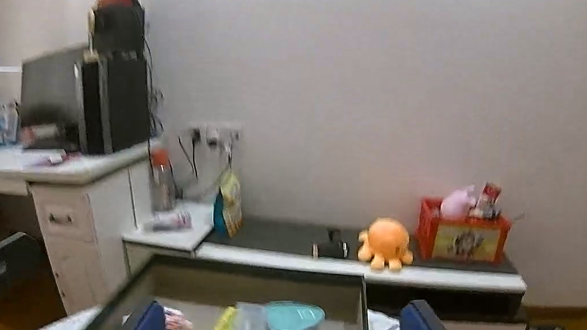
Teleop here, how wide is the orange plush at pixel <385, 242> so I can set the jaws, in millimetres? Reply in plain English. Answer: Edge to edge, the orange plush at pixel <385, 242> spans 155mm.
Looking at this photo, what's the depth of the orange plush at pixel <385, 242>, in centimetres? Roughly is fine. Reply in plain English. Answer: The orange plush at pixel <385, 242> sits 112cm from the camera.
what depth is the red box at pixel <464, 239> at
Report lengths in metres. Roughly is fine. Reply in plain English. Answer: From the lens, the red box at pixel <464, 239> is about 1.14m away.
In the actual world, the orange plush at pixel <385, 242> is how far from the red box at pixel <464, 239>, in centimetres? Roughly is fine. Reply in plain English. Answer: Straight-line distance, the orange plush at pixel <385, 242> to the red box at pixel <464, 239>: 32cm.
